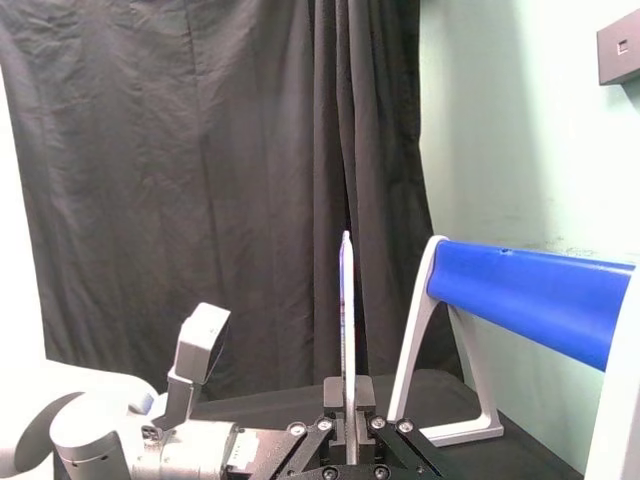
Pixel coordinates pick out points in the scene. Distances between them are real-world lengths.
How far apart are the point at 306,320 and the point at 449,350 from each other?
0.394m

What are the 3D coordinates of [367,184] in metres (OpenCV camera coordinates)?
(0.098, -0.139, 0.887)

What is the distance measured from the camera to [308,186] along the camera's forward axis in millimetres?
1099

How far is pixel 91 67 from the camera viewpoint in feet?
4.135

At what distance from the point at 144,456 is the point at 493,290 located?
0.329 metres

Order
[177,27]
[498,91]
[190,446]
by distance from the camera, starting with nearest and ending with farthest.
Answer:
[190,446] → [498,91] → [177,27]

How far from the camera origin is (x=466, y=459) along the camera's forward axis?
47.7 centimetres

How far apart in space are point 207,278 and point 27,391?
0.892 m

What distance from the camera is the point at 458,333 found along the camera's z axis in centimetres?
103.9

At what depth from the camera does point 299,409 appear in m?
0.633

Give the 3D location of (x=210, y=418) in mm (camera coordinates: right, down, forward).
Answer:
(-183, 279, 633)

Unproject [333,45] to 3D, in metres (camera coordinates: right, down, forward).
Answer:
(0.024, -0.516, 1.005)

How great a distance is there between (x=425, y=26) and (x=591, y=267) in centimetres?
120.3

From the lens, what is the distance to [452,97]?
1116 mm

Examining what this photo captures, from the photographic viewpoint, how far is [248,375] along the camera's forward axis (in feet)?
4.031

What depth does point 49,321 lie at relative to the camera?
1366 millimetres

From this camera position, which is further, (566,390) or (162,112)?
(162,112)

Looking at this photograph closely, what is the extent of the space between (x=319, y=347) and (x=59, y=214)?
3.290 feet

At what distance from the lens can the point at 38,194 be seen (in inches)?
52.51

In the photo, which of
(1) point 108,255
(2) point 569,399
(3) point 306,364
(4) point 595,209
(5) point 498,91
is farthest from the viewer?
(1) point 108,255

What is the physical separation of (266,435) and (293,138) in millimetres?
924

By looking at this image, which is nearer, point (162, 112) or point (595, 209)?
point (595, 209)
